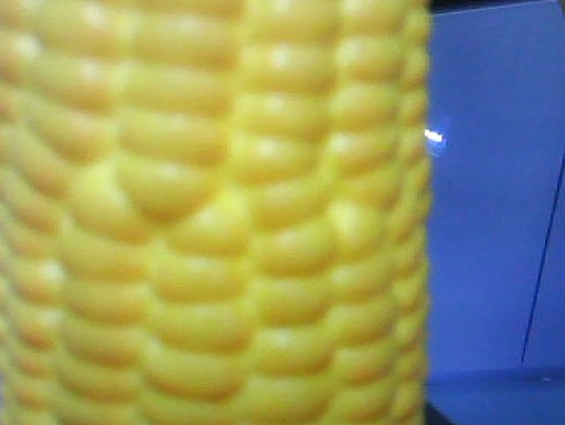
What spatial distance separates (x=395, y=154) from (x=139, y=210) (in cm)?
2.6

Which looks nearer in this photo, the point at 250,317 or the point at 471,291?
the point at 250,317

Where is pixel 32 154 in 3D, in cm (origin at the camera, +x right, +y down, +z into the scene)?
(-2.4, -0.6, 7.0)

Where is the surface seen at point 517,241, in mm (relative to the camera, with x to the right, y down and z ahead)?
(322, 41, 1076)

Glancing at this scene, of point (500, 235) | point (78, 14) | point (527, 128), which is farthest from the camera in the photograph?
point (500, 235)

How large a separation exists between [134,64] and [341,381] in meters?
0.037

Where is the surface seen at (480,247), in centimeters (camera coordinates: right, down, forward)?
(27.0, 4.9, 106.5)

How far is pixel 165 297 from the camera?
69 mm

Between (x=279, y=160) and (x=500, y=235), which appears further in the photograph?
(x=500, y=235)

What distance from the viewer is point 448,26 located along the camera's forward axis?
0.817 meters

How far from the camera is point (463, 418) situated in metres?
1.298

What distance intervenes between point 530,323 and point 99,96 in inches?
49.26

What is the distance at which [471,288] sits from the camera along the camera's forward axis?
112.9 centimetres

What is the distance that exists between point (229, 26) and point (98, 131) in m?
0.015

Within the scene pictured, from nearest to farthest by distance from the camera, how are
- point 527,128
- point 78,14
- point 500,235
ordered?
point 78,14, point 527,128, point 500,235

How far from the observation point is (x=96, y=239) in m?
0.069

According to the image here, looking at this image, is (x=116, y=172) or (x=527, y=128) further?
(x=527, y=128)

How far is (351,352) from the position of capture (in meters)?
0.076

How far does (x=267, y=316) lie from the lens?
0.233 feet

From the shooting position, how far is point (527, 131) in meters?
0.923

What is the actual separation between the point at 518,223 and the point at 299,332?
1.026 meters

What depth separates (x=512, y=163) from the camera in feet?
3.143
